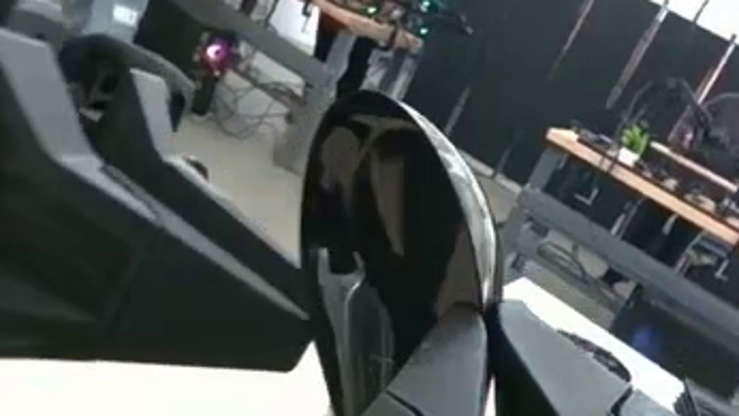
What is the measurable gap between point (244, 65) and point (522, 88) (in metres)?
1.879

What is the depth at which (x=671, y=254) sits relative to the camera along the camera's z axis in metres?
3.059

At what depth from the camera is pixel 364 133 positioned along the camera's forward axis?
126 mm

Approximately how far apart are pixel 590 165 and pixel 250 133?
182.5 cm

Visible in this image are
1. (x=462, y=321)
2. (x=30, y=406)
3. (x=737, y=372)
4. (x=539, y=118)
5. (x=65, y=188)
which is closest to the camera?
(x=462, y=321)

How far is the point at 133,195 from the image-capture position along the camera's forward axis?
0.134m

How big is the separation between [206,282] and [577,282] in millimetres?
3418

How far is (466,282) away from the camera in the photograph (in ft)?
0.353

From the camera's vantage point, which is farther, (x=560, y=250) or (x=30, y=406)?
(x=560, y=250)

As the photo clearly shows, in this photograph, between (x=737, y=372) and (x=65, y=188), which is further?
(x=737, y=372)

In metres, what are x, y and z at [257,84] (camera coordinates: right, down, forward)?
(-0.596, -0.671, 3.864)

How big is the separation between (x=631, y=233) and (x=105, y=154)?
3227 millimetres

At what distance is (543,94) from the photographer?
4558 mm

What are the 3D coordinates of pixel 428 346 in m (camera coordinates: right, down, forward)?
(0.008, 0.017, 0.087)

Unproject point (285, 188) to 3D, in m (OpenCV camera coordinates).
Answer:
(-0.391, -0.091, 3.369)

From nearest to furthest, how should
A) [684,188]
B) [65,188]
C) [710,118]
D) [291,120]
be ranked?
[65,188] → [684,188] → [710,118] → [291,120]

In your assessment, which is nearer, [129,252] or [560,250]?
[129,252]

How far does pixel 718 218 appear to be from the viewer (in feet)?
9.332

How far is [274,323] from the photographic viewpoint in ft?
0.451

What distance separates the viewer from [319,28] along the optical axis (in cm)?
361.1

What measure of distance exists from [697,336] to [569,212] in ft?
2.644

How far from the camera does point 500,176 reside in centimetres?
471.2

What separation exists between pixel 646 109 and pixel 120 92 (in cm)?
346.7
